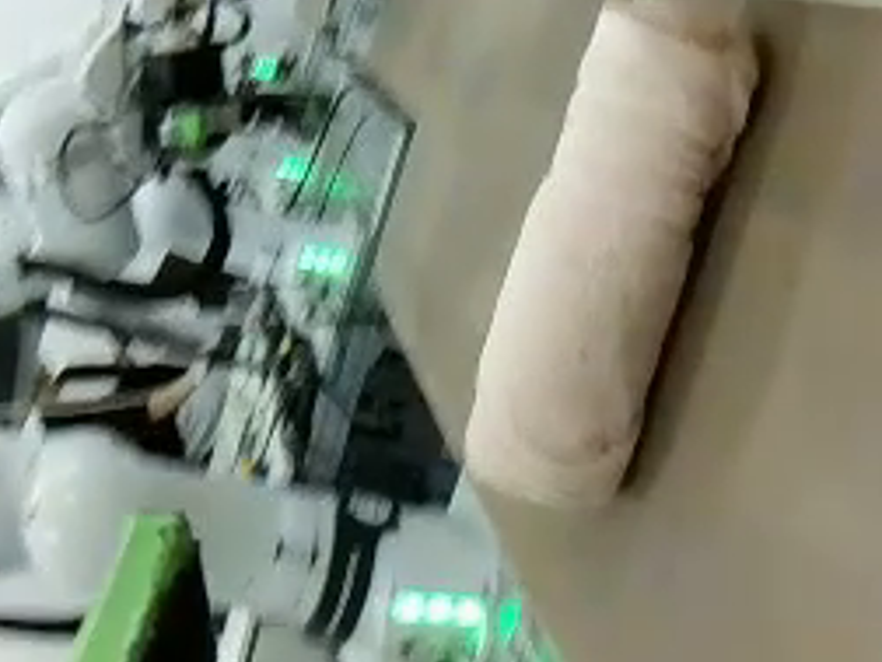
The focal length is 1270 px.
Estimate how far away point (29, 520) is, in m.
0.888
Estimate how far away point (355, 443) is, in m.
2.054
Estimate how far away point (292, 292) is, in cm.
222.8
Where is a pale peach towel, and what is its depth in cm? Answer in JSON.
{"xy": [666, 75], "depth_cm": 50.1}
